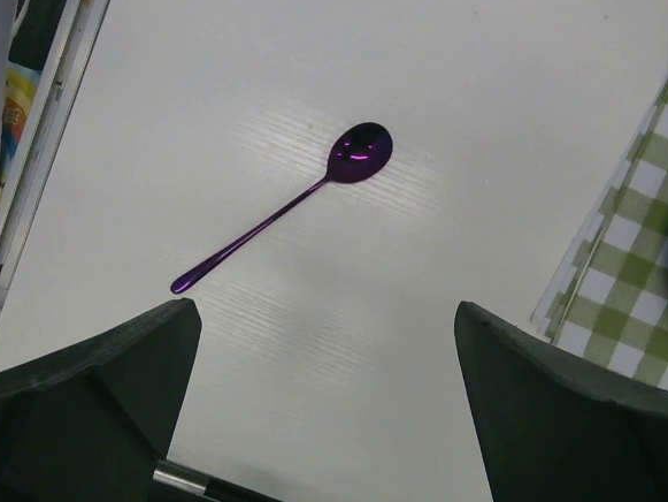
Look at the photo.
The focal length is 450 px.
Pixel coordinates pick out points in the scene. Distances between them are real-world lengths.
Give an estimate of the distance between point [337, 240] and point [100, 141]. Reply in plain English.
It's about 8.0 in.
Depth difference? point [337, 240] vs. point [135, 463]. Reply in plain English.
About 10.2 in.
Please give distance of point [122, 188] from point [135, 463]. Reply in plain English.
11.7 in
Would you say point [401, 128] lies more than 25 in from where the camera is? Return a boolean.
false
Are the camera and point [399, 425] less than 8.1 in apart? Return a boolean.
false
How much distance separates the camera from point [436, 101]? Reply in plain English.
14.0 in from the camera.
